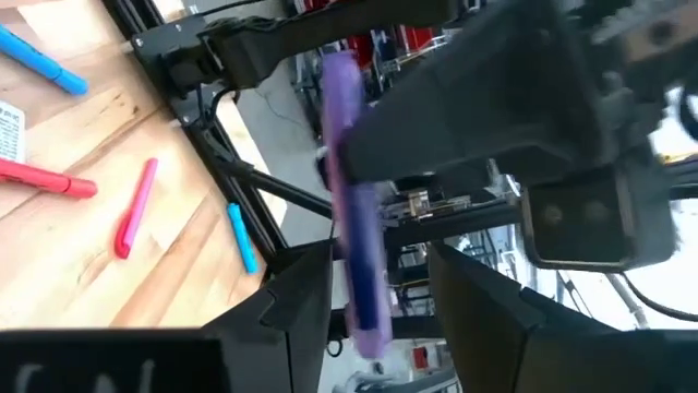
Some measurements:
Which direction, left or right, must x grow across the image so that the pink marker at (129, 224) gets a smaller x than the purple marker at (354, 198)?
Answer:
Right.
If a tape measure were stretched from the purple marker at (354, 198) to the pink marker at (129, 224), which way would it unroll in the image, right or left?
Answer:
Left.
